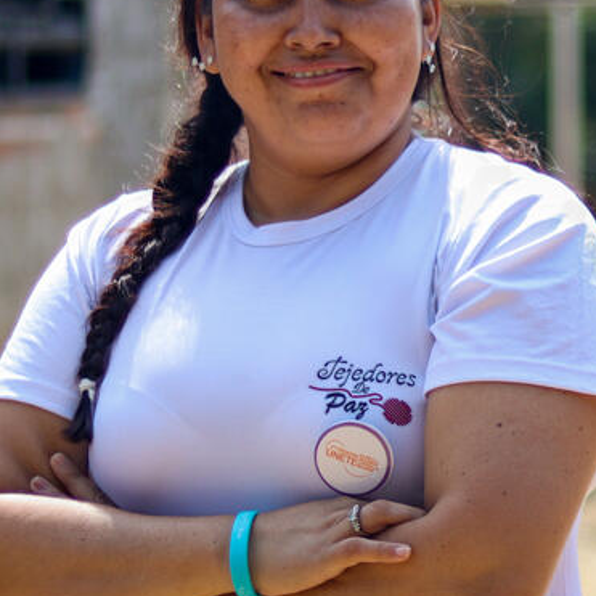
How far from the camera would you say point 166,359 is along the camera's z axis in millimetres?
1785

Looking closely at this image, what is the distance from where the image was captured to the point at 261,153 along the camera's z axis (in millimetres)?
1941

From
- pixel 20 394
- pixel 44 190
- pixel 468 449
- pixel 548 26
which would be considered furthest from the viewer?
pixel 548 26

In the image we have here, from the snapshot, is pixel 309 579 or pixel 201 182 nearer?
pixel 309 579

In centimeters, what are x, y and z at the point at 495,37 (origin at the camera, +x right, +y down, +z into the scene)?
(143, -188, 1202)

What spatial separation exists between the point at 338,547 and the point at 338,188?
0.43 metres

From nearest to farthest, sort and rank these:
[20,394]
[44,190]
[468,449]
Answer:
[468,449], [20,394], [44,190]

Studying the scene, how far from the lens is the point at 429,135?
81.6 inches

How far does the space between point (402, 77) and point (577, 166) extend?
10286mm

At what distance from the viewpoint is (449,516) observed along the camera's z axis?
64.2 inches

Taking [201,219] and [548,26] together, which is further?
[548,26]

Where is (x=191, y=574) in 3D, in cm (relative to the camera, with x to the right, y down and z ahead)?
(-11, 28, 171)

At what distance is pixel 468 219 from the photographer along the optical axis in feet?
5.73

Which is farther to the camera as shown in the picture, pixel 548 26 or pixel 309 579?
pixel 548 26

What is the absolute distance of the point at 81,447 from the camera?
192cm

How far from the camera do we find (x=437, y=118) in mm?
2109

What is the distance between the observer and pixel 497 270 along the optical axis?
166 cm

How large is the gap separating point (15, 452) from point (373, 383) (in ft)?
1.52

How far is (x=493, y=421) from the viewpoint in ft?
5.33

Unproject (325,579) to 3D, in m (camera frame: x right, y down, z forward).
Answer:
(0.03, 0.28, 1.65)

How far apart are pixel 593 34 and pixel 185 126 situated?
39.1 feet

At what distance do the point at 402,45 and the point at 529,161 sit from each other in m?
0.25

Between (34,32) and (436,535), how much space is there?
534 cm
